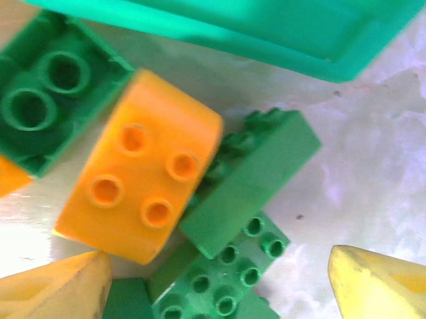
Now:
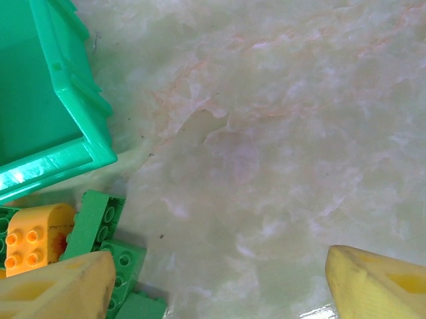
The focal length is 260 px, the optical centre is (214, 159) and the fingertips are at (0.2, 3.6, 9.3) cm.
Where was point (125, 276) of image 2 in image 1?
[262, 267]
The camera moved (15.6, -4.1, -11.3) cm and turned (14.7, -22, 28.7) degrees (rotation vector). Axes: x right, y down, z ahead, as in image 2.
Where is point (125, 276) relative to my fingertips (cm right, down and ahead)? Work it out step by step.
Match in image 1: (262, 267)
Lens distortion: small
Without the rotation = (262, 267) rotated by (-14.7, 22, -28.7) degrees = (486, 307)
Disparity in x = 486 - 125 = 361 px
Pixels from centre = 486 - 214 = 272 px
Depth = (focal length × move right - pixels from centre × move ahead) / disparity = (260 × 15.6 - 272 × (-11.3)) / 361 = (4056 - (-3073.6)) / 361 = 7129.6 / 361 = 19.7 cm
Right of the camera ≈ -6.9 cm
Down from the camera ≈ 9.0 cm
From the fingertips = (right, down, depth) - fingertips = (-6.9, 9.0, 19.7) - (0.2, 3.6, 9.3) = (-7.1, 5.4, 10.4) cm
Between the fingers? no
